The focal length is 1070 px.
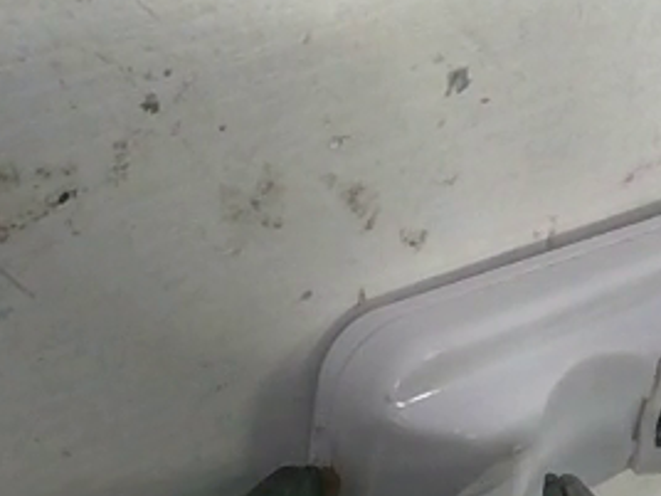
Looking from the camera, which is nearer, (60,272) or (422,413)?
(60,272)

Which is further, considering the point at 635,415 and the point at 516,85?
the point at 635,415

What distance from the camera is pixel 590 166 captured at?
0.170 m

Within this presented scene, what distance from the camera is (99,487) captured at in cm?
13.0

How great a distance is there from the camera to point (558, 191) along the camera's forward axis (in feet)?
0.547

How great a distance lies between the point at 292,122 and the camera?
0.410 ft

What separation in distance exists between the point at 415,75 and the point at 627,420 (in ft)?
0.230

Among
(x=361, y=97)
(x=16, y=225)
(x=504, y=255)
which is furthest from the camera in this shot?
(x=504, y=255)

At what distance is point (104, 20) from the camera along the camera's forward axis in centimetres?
10.5

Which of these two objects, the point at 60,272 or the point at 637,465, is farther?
the point at 637,465

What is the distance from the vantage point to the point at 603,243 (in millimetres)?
170

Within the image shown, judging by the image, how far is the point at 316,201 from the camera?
13.3 centimetres

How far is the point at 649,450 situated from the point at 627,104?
57 mm

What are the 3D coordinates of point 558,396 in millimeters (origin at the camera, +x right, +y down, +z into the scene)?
(34, 22, 155)

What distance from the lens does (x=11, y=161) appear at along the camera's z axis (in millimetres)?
104

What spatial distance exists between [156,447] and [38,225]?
3.6 centimetres

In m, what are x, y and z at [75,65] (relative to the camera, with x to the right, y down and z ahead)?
(-0.023, -0.016, 0.105)

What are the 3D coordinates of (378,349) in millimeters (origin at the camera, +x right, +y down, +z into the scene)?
(7, 13, 141)

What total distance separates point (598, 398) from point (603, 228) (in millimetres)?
34

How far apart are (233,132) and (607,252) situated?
7.3cm

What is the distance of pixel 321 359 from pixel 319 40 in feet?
0.147

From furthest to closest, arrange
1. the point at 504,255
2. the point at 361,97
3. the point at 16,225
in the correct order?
the point at 504,255
the point at 361,97
the point at 16,225

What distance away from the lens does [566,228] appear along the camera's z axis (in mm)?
173
